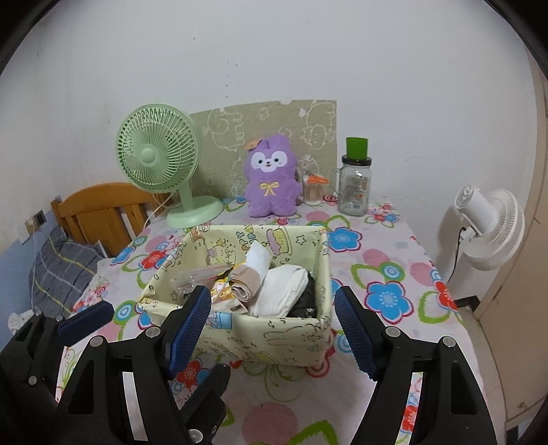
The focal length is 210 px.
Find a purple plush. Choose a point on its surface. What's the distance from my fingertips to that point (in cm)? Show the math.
Where the fingertips would meet: at (274, 292), depth: about 12.9 cm
Purple plush: at (271, 178), depth: about 49.3 cm
Forward = object depth - fingertip depth = 49.3 - 12.9 = 36.4 cm
Right of the fingertips: about -0.4 cm
Down from the fingertips: about -17.1 cm
Total distance = sqrt(forward^2 + right^2 + down^2) = sqrt(36.4^2 + (-0.4)^2 + (-17.1)^2) = 40.2 cm
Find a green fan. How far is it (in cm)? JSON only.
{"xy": [161, 168], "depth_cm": 39.6}
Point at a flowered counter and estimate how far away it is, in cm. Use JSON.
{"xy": [376, 260], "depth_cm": 34.9}
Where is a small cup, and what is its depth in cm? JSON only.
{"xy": [313, 191], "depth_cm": 53.6}
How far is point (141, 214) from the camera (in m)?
0.704
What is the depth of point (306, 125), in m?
0.524
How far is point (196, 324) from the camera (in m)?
0.089
